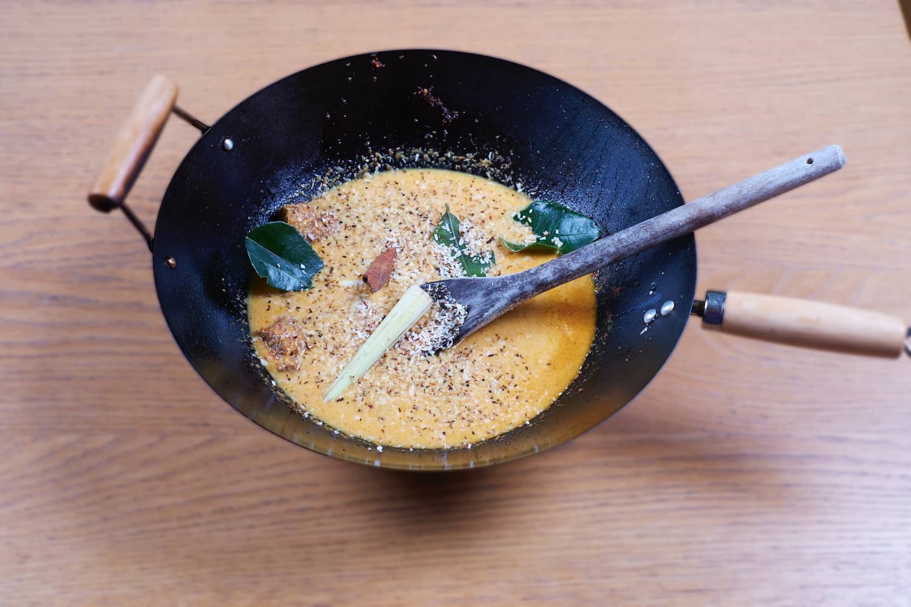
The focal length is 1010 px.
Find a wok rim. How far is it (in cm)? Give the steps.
Pixel: (444, 457)
Edge pixels: (156, 217), (672, 348)
Size in pixels = sqrt((672 - 156)**2 + (348 - 217)**2) = 532 px
Actual size ~ 29.6 cm
Depth = focal length * actual size / size in pixels = 1010 * 29.6 / 532 = 56.2 cm
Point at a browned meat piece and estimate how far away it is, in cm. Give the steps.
Pixel: (310, 220)
Edge pixels: (280, 210), (336, 229)
Size in pixels = sqrt((336 - 280)**2 + (229 - 210)**2) = 59 px
Actual size ~ 4.0 cm
Depth = focal length * actual size / size in pixels = 1010 * 4.0 / 59 = 68.5 cm
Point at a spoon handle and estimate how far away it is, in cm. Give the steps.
Pixel: (682, 220)
Edge pixels: (521, 293), (843, 154)
Size in pixels = sqrt((843 - 521)**2 + (293 - 154)**2) = 351 px
Actual size ~ 21.0 cm
Depth = focal length * actual size / size in pixels = 1010 * 21.0 / 351 = 60.4 cm
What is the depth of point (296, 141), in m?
0.699
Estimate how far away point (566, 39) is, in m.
0.813
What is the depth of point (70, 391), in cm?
66.8
